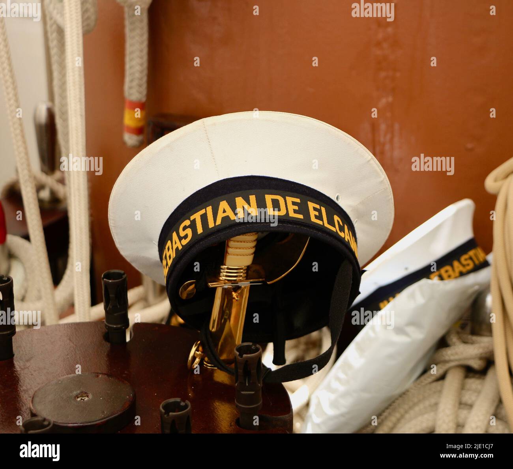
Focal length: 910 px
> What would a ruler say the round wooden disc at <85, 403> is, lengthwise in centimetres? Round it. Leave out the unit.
9
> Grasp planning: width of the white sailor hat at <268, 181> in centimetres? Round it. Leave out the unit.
27
